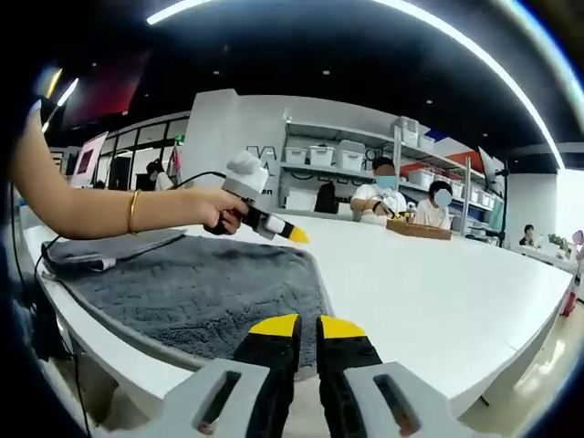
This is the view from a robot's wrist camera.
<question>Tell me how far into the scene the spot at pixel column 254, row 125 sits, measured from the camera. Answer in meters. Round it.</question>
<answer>~2.7 metres.</answer>
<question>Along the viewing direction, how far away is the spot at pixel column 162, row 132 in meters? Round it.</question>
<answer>~3.0 metres.</answer>
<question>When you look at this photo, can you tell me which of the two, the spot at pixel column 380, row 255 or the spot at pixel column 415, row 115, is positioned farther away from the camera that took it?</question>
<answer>The spot at pixel column 415, row 115.</answer>
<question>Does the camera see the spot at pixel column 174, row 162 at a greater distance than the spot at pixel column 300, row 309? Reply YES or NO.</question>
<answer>YES.</answer>
